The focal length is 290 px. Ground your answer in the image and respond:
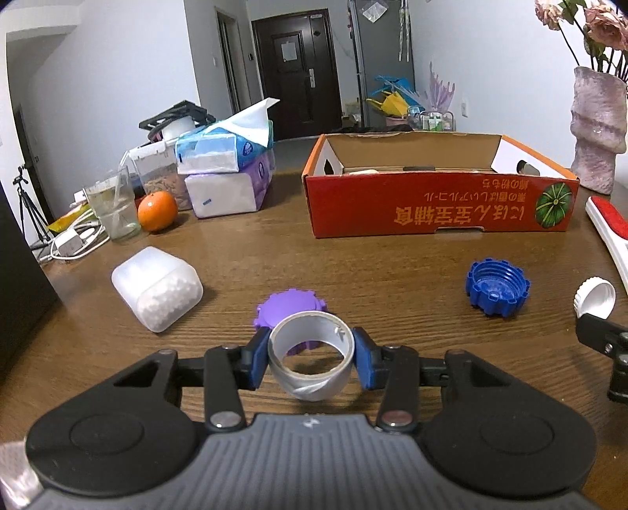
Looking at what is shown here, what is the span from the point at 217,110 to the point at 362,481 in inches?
124.97

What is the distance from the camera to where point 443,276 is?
0.785 ft

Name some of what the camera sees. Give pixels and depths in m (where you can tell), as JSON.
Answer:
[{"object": "white cap", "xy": [595, 296]}, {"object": "grey tape roll", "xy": [312, 377]}, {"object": "purple cap", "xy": [289, 304], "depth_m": 0.211}, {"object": "glass", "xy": [114, 208]}, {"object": "blue cap", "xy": [497, 286], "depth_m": 0.209}]

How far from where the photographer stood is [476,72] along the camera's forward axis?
1.182 m

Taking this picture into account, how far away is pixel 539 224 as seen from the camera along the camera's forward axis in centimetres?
26.8

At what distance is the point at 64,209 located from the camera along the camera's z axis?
2.829m

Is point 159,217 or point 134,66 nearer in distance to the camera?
point 159,217

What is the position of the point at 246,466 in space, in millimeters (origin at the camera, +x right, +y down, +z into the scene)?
(-12, 38, 44)

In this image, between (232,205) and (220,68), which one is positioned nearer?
(232,205)

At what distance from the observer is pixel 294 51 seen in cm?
358.7

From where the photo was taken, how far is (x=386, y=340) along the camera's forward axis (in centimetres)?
19.5

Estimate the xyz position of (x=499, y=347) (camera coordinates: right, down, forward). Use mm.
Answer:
(130, 60, 168)

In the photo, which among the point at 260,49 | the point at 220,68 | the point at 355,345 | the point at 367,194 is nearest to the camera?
the point at 355,345

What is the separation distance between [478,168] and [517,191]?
0.235m

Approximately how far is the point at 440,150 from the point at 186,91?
8.340ft

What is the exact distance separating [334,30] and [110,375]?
4753 mm

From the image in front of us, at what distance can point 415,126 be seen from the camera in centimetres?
182.9

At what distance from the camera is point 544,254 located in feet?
0.783
